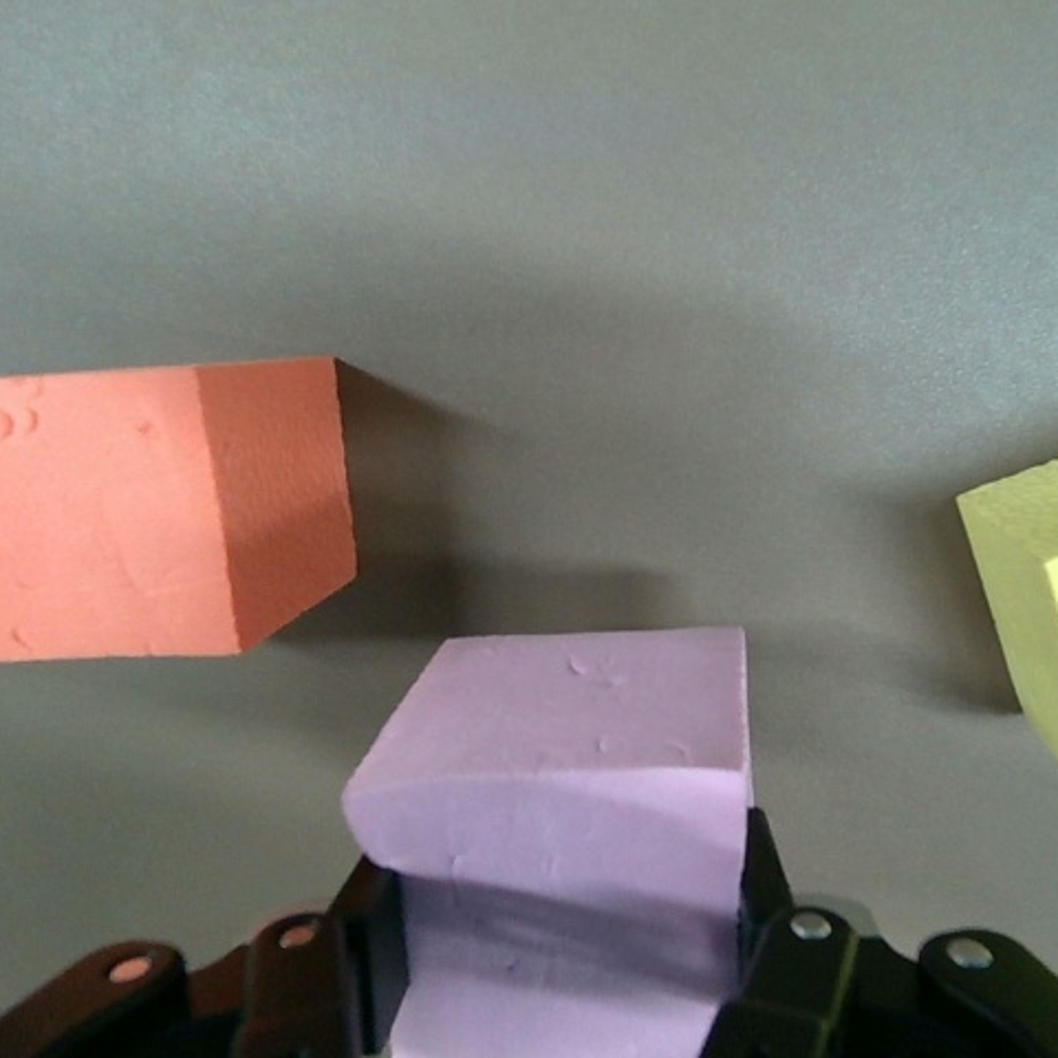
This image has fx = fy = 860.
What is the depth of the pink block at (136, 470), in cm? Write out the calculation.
Actual size ≈ 5.7 cm
Endpoints: (130, 371), (149, 653)
Size in pixels = √((149 - 130)² + (653 - 371)²) = 283 px
Distance from the camera = focal length × actual size / size in pixels = 860 × 5.7 / 283 = 17.3 cm
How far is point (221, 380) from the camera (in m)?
0.17
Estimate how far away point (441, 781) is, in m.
0.13
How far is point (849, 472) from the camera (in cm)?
20.9
